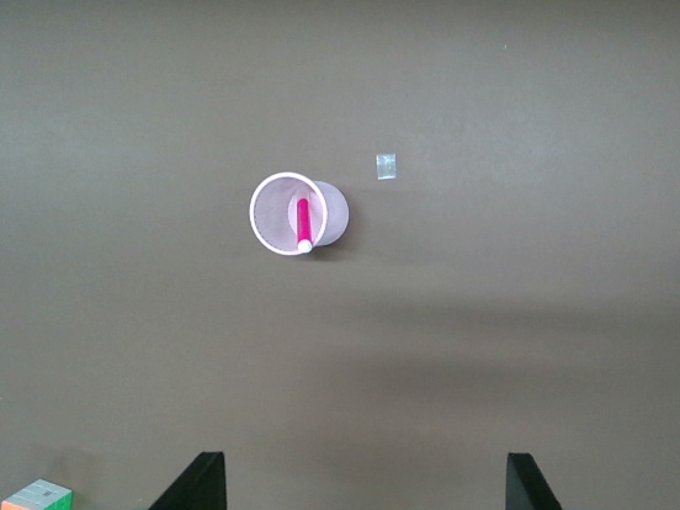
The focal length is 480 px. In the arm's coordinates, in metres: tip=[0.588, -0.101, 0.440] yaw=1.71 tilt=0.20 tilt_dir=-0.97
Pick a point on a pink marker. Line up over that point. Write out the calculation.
Pink marker: at (302, 205)
Going straight down, the gripper lands at: (453, 271)
Offset right in the picture ≈ -0.175 m
Offset up in the picture ≈ 0.085 m
Picture right, in the arm's axes = (cos(yaw), sin(yaw)) = (cos(1.71), sin(1.71)) = (-0.139, 0.990)
Picture up, in the arm's axes = (-sin(yaw), cos(yaw)) = (-0.990, -0.139)
Move = offset right · picture right + offset up · picture up = -0.175 · (-0.139, 0.990) + 0.085 · (-0.990, -0.139) = (-0.060, -0.185) m
Goal = tip + move = (0.588, -0.101) + (-0.060, -0.185) = (0.528, -0.286) m
Length of the move = √((-0.060)² + (-0.185)²) = 0.194 m
Lined up already (within 0.02 m)? 0.194 ≥ 0.02, so no
